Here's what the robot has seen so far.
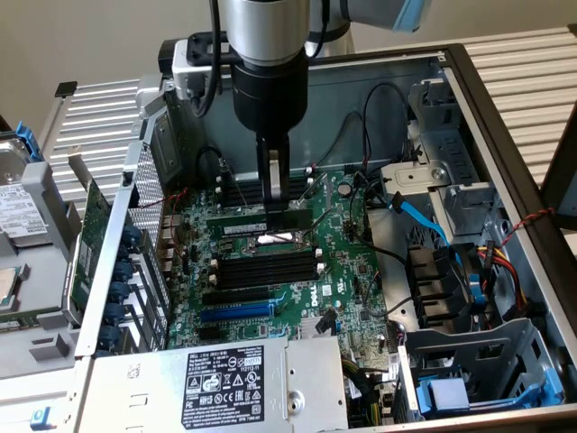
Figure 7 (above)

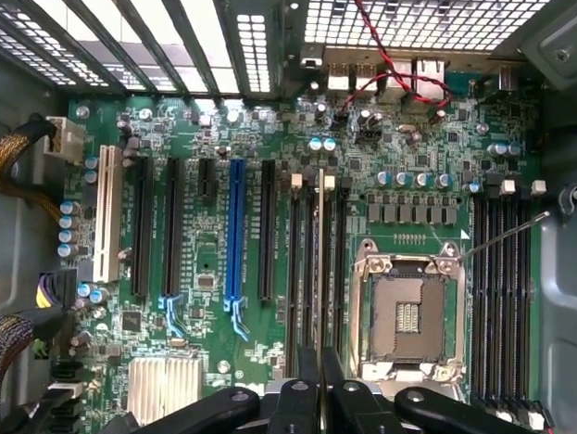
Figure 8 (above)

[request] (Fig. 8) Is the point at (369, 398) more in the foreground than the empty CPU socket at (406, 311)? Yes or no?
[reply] yes
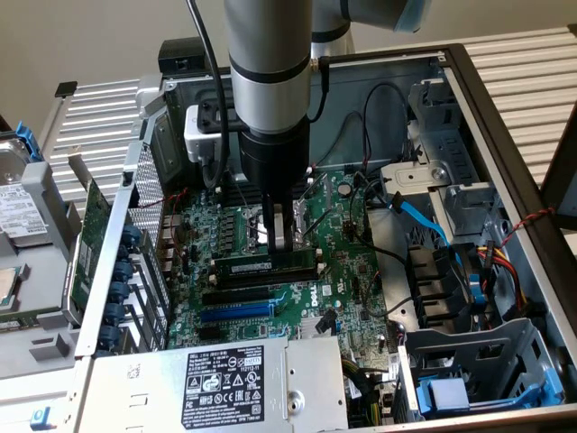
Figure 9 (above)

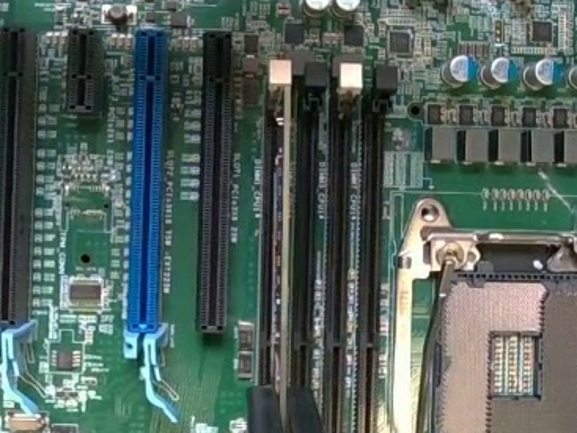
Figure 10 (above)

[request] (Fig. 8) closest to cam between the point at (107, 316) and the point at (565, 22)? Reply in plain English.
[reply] Between the point at (107, 316) and the point at (565, 22), the lens is nearest to the point at (565, 22).
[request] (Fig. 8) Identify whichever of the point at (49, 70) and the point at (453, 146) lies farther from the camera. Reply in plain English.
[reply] Seen from the camera, of the point at (49, 70) and the point at (453, 146) the further one is the point at (453, 146).
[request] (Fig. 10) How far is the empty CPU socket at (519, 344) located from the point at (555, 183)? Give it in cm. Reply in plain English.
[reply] The distance from the empty CPU socket at (519, 344) to the point at (555, 183) is 5.2 cm.
